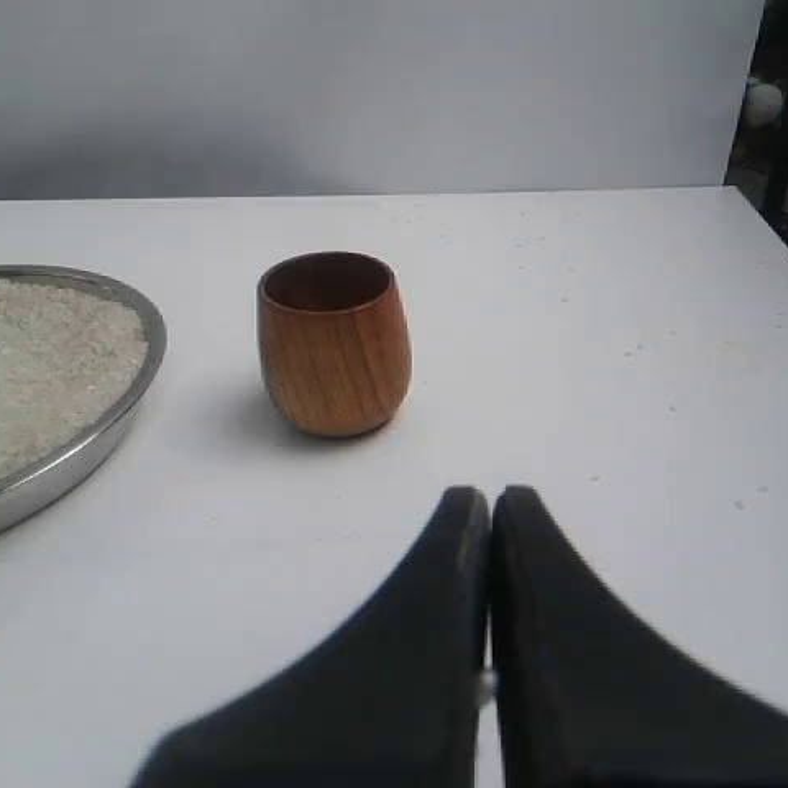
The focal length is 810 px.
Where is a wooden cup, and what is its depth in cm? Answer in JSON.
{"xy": [332, 320], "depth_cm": 37.2}
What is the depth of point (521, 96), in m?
0.668
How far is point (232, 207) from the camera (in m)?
0.663
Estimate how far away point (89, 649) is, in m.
0.310
